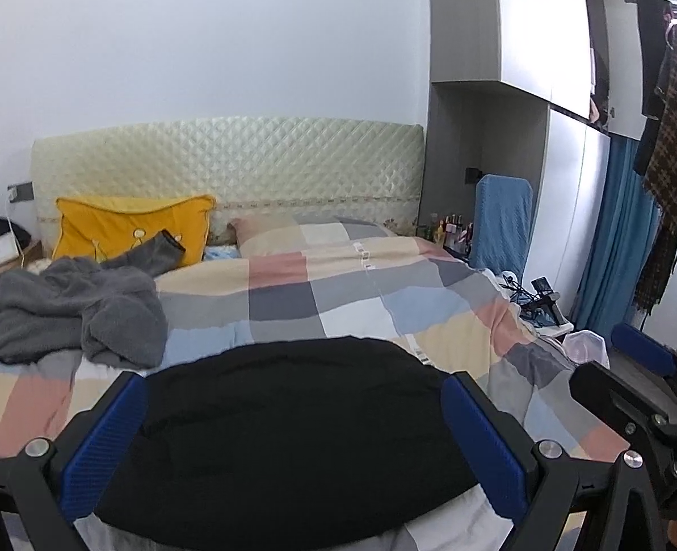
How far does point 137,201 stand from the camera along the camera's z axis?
1.133m

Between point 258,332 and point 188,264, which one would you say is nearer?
point 258,332

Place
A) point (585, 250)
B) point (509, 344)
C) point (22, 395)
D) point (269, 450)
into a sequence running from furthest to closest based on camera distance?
point (585, 250), point (509, 344), point (22, 395), point (269, 450)

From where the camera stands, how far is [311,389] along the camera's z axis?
43.2 cm

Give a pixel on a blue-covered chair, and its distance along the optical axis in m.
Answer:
(501, 222), 1.334 m

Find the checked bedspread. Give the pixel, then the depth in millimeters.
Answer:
(308, 289), 995 millimeters

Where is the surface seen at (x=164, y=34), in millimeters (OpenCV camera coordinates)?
(-674, -991, 1042)

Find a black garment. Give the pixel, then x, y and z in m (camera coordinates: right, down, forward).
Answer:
(291, 443), at (-0.048, 0.188, 0.356)

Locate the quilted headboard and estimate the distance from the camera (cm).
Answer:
(229, 171), 128.6 cm

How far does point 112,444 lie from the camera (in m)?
0.075

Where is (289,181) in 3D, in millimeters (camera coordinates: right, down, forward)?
(-194, -384, 1381)

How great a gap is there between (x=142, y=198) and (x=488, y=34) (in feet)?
4.884

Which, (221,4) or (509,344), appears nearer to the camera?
(509,344)

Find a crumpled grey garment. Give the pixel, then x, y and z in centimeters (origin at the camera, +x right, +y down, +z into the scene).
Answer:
(70,318), at (-63.1, 10.7, 64.7)

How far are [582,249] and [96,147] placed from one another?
2.462 meters

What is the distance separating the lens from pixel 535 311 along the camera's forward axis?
126.2 centimetres

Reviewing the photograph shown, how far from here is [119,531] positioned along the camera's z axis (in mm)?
304

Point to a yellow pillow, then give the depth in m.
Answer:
(133,230), 1.091 m

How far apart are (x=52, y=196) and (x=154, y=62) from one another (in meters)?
0.691

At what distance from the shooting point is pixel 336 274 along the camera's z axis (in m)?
1.067

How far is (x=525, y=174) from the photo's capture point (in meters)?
1.415

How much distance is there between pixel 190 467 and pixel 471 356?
25.91 inches

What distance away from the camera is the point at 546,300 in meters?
1.218
